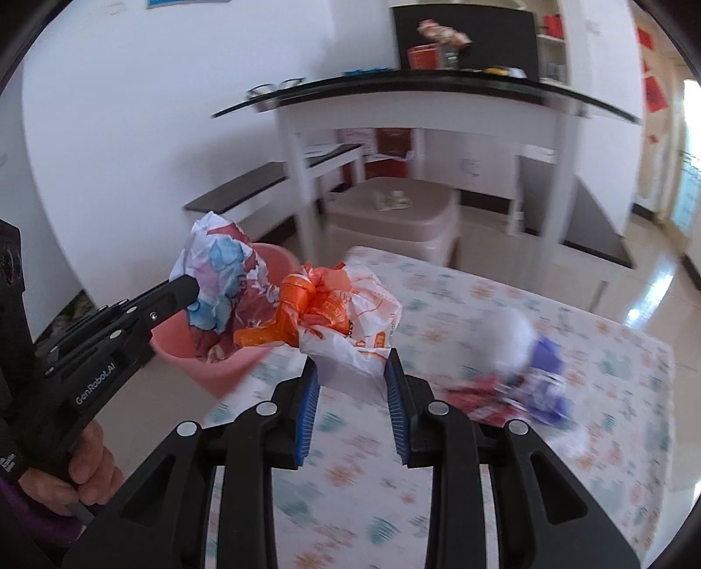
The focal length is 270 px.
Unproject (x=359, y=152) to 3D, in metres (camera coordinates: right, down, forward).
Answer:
(0.042, -0.717, 1.295)

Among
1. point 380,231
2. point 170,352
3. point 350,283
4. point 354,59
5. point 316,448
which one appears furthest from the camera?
point 354,59

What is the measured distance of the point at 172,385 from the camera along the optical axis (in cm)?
80.6

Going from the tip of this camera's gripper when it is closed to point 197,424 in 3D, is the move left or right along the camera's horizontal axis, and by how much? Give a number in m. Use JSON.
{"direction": "left", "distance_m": 0.049}

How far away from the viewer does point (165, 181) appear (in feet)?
2.587

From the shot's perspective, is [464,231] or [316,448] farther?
[464,231]

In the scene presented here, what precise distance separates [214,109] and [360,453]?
4.078 feet

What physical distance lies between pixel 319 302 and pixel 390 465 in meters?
0.160

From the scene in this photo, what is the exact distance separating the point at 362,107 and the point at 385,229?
0.255m

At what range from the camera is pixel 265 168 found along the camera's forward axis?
1105mm

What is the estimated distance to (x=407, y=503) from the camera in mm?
154

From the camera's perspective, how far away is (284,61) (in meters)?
1.013

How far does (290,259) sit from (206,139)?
0.937 m

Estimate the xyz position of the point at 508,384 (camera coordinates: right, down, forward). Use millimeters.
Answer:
(130, 79, 186)

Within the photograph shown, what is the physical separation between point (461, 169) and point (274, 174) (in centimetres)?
113.9

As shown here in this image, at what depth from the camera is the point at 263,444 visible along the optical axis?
65mm

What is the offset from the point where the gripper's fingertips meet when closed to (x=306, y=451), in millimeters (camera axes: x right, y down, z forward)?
(-15, 15, -55)

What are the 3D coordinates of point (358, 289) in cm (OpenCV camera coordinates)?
(0.3, 0.0, 11.7)

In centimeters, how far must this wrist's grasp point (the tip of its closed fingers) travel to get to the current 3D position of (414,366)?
14.3

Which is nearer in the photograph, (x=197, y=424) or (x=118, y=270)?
(x=197, y=424)

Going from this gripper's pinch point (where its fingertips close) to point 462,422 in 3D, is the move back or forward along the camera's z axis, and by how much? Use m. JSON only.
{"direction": "back", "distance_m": 0.060}

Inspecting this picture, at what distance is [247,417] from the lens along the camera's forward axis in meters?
0.072

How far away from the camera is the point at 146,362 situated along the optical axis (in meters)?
0.888

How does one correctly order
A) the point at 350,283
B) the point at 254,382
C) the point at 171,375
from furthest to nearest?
the point at 171,375 → the point at 254,382 → the point at 350,283

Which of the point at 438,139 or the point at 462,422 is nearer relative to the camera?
the point at 462,422

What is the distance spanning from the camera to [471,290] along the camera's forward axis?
12.16 inches

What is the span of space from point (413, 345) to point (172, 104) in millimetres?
1129
